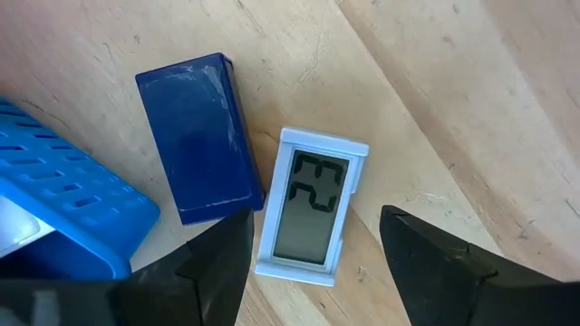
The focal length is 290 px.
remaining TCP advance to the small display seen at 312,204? 0.5in.
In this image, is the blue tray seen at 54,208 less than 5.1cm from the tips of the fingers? No.
